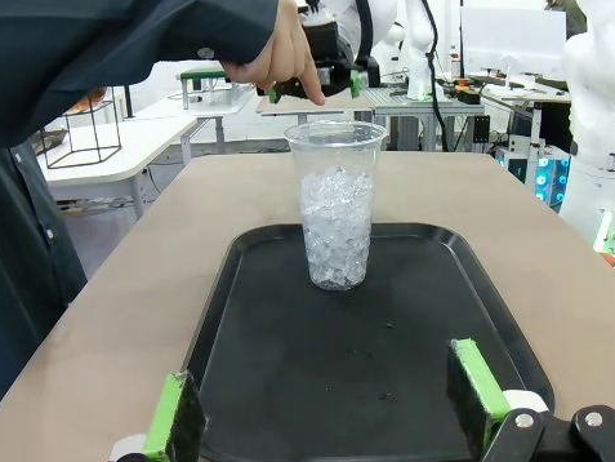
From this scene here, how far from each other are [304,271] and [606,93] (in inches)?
22.91

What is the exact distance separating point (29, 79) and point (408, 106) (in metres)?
2.076

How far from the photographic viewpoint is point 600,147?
673 mm

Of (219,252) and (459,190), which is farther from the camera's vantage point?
(459,190)

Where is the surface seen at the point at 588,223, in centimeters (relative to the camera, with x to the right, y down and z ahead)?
(49.8, -1.1, 72.6)

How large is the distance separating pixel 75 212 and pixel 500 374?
10.491ft

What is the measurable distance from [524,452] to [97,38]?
34.6cm

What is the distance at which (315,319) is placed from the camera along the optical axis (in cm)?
40.4

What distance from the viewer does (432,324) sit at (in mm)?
388

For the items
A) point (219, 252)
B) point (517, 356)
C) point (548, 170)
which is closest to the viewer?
point (517, 356)

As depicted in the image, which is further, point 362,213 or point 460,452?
point 362,213

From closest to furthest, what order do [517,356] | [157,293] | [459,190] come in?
[517,356], [157,293], [459,190]

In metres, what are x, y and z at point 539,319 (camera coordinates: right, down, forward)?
(0.213, 0.082, 0.388)

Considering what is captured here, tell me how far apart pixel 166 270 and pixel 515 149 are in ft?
7.859

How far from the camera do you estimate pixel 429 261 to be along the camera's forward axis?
1.609 feet

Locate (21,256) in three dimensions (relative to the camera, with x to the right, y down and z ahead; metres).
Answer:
(-0.304, 0.028, 0.433)

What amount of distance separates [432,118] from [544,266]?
1.898m

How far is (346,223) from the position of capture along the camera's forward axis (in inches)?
16.00

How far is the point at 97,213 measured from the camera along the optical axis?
9.812 ft

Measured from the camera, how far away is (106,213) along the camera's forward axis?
3020 millimetres

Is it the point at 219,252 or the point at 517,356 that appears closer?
the point at 517,356

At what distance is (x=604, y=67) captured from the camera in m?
0.599

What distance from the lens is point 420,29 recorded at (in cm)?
211.8
